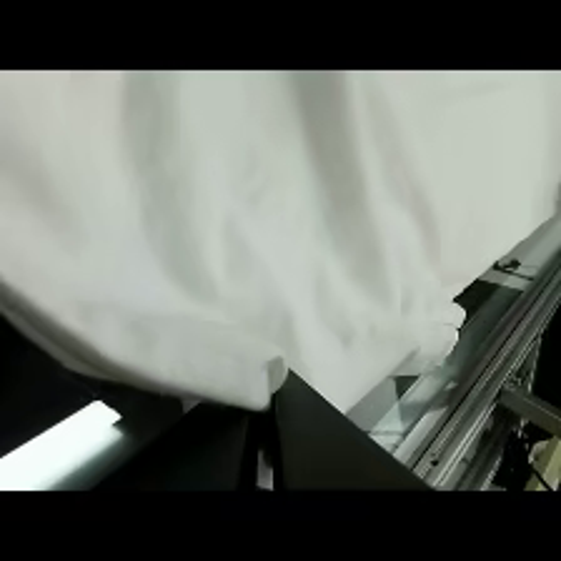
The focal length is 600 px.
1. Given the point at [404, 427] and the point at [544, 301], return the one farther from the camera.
point at [544, 301]
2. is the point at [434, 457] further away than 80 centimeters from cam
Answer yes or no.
No
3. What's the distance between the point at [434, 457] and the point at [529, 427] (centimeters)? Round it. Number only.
35
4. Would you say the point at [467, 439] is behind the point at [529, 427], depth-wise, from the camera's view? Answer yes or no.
No
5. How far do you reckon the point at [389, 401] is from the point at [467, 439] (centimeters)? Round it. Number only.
18
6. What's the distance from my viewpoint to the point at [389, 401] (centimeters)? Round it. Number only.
38
